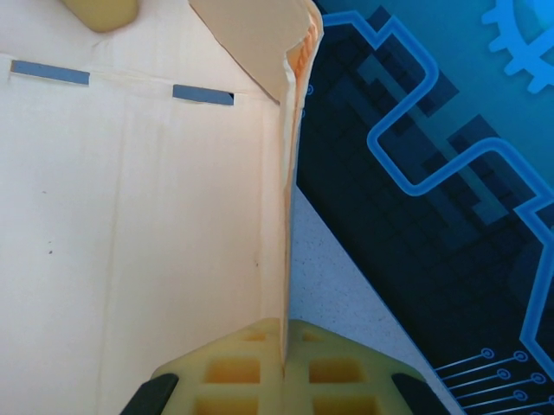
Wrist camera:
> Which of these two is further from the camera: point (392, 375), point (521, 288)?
point (521, 288)
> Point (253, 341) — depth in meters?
0.077 meters
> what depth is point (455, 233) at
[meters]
0.517 meters
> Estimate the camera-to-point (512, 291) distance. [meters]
0.490 meters
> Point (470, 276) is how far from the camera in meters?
0.519 meters
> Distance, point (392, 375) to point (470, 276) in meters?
0.538 meters
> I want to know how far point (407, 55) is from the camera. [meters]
0.496 meters
